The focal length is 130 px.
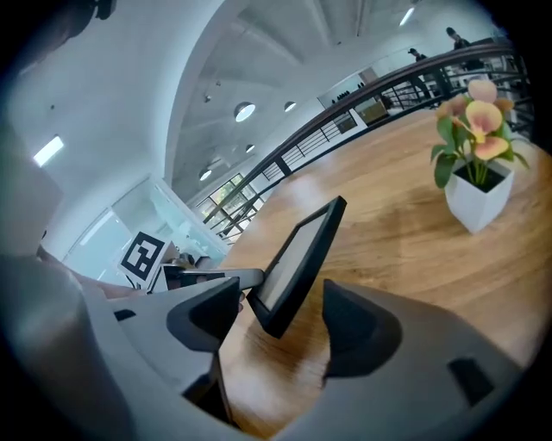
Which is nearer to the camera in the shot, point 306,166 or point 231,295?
point 231,295

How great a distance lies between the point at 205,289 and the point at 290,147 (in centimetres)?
102.1

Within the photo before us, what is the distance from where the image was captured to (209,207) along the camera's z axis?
5.033 m

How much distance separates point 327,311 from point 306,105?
20.629 ft

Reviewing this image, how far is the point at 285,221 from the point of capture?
411 millimetres

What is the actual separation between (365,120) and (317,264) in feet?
19.425

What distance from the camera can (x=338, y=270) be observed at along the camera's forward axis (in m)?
0.173

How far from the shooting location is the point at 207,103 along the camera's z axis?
236.9 cm

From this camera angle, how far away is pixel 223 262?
49.6cm

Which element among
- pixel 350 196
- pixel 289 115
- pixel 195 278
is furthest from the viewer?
pixel 289 115

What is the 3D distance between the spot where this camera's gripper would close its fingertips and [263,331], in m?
0.138

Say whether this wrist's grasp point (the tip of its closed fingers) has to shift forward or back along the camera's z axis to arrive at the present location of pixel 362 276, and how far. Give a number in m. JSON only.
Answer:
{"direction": "forward", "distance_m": 0.035}

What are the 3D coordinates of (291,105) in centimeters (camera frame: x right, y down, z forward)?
(54.8, -424.6, 405.1)

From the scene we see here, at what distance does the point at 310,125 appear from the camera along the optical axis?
733 millimetres

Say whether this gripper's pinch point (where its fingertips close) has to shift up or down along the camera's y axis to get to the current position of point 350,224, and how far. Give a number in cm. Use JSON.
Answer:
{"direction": "up", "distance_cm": 3.9}

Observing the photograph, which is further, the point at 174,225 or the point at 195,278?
the point at 174,225

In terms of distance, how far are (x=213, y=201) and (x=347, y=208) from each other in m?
5.704

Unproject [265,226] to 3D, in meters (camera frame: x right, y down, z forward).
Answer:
(-0.047, 0.036, 0.494)

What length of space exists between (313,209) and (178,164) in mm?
4812

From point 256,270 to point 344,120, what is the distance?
6035 millimetres

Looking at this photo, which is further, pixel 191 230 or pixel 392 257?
pixel 191 230

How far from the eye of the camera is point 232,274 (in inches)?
5.77

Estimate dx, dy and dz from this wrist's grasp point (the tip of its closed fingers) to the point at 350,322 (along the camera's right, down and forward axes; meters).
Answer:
(0.046, 0.003, -0.054)

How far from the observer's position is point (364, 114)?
141.30 inches

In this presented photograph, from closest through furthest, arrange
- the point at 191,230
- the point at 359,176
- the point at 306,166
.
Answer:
the point at 359,176
the point at 306,166
the point at 191,230

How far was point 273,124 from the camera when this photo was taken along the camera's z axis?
4.981 metres

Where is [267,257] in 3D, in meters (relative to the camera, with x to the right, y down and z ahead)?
(-0.025, 0.103, 0.323)
